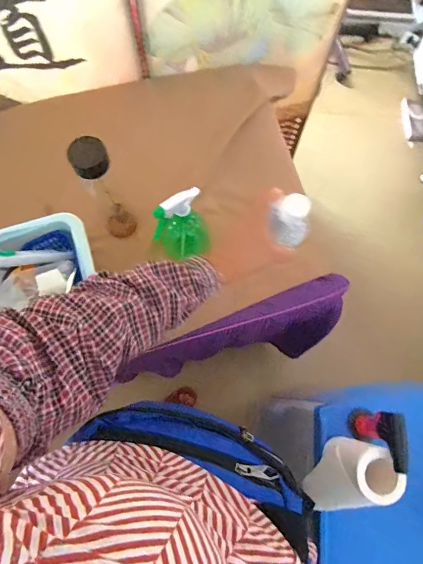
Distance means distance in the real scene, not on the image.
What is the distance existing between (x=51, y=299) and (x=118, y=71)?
2.310ft

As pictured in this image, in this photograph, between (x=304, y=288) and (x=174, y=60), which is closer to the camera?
(x=304, y=288)

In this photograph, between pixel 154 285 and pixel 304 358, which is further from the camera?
pixel 304 358

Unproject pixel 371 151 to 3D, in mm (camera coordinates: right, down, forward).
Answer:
(796, -648, 1771)

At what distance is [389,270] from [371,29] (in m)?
1.21

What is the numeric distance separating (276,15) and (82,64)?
449 mm

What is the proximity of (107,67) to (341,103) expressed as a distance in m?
1.38

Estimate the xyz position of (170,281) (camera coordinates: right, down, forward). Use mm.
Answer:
(-43, -1, 374)

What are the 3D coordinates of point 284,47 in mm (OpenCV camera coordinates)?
(181, -583, 884)

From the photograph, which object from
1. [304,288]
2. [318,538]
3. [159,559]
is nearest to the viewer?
[159,559]

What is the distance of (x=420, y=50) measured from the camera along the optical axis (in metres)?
1.56

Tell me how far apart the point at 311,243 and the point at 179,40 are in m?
1.51

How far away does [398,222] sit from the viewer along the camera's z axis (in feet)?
5.91

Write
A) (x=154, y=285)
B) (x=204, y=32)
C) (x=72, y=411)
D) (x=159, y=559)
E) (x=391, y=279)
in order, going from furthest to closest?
(x=391, y=279) > (x=204, y=32) > (x=154, y=285) > (x=72, y=411) > (x=159, y=559)

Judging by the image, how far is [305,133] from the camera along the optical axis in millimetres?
1943

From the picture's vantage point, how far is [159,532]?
0.18 m

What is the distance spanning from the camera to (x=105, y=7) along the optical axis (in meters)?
0.69

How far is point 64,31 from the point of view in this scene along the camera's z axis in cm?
71.0

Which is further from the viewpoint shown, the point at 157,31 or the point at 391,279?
the point at 391,279

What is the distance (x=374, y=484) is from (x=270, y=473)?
18.3 cm

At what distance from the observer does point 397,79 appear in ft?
5.22

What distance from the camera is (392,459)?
434 mm

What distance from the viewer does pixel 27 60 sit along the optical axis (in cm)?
74.5
